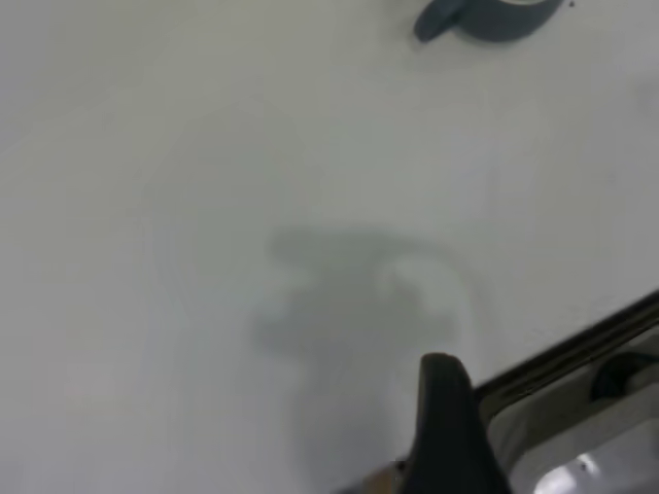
please estimate depth for point (x=251, y=377)
A) 31.1 cm
B) 10.6 cm
C) 18.2 cm
D) 53.4 cm
Answer:
D) 53.4 cm
how far apart point (x=426, y=148) and point (x=65, y=44)
A) 10.5 cm
B) 18.1 cm
C) 31.4 cm
D) 6.0 cm
Answer:
C) 31.4 cm
Length of the straight line joining point (x=605, y=118) and point (x=42, y=126)?
A) 46.7 cm
B) 17.5 cm
C) 28.6 cm
Answer:
A) 46.7 cm
Does the gap between the lens and point (x=426, y=148) exceed 100 cm?
A) No
B) Yes
Answer:
A) No
Tell me the distance from the viewpoint to point (x=42, y=126).
A) 53.4 cm
B) 113.0 cm
Answer:
A) 53.4 cm
Guess how far point (x=605, y=118) is from the lens.
A) 28.3 cm
B) 15.3 cm
C) 52.1 cm
D) 8.3 cm
Answer:
C) 52.1 cm
I'd like the distance from the camera to point (x=336, y=144).
A) 78.3 cm
B) 52.7 cm
C) 35.5 cm
Answer:
B) 52.7 cm
